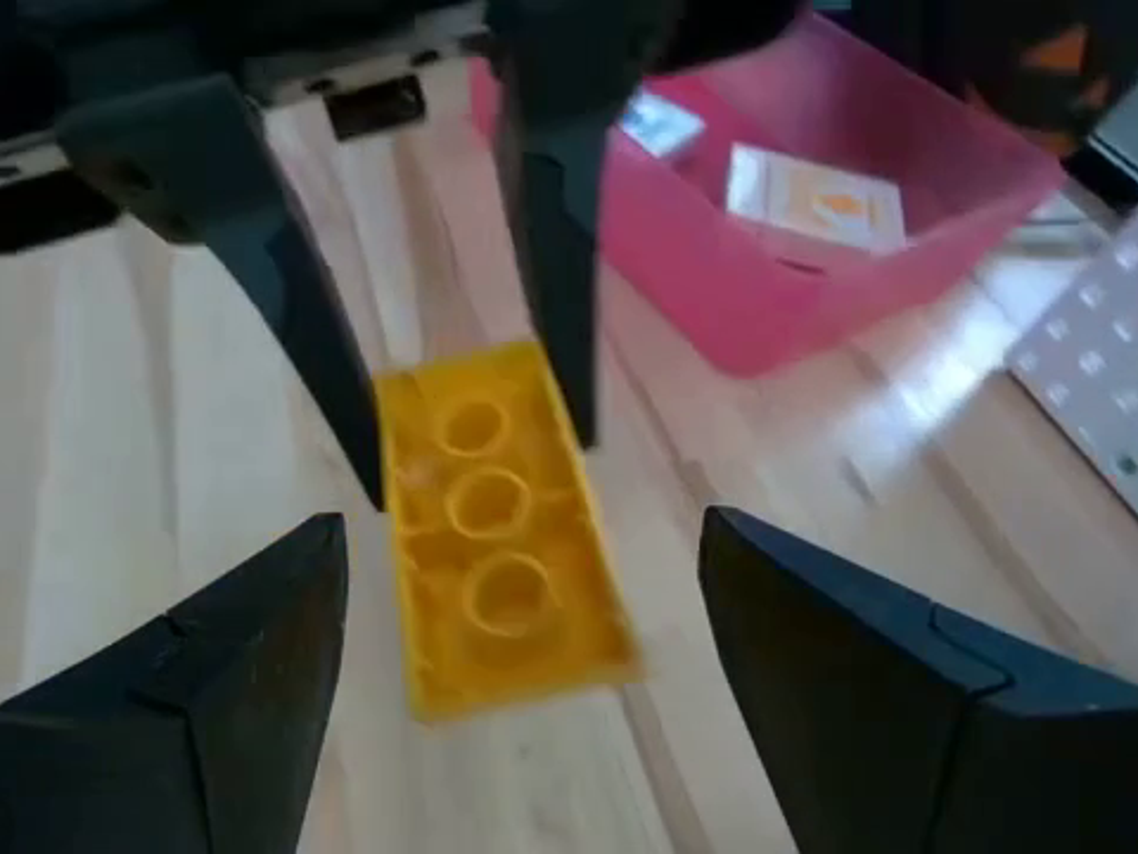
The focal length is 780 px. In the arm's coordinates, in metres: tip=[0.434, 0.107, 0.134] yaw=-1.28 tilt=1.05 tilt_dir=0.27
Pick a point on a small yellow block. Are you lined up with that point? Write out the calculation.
Small yellow block: at (515, 625)
Where the gripper would land, going straight down: (537, 580)
Offset right in the picture ≈ -0.003 m
Offset up in the picture ≈ -0.006 m
Picture right, in the arm's axes = (cos(yaw), sin(yaw)) = (cos(-1.28), sin(-1.28)) = (0.287, -0.958)
Picture up, in the arm's axes = (-sin(yaw), cos(yaw)) = (0.958, 0.287)
Move = offset right × picture right + offset up × picture up = -0.003 × (0.287, -0.958) + (-0.006) × (0.958, 0.287) = (-0.007, 0.001) m
Target = tip + move = (0.434, 0.107) + (-0.007, 0.001) = (0.427, 0.108) m
Length of the move = √((-0.007)² + 0.001²) = 0.007 m
Lined up (within 0.02 m)? 0.007 < 0.02, so yes
